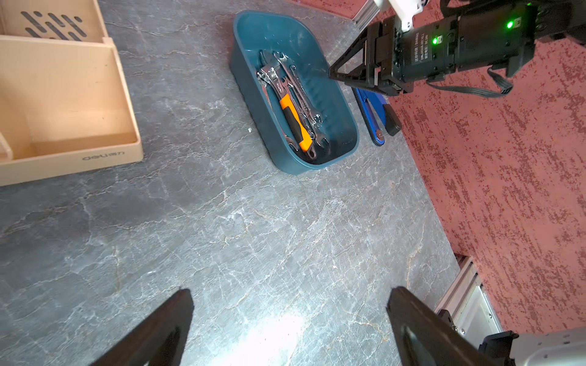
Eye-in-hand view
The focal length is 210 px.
the storage box at (68, 123) axial distance ahead of gripper = 15.1 cm
the storage box at (68, 123) side relative to gripper (left/right) = left
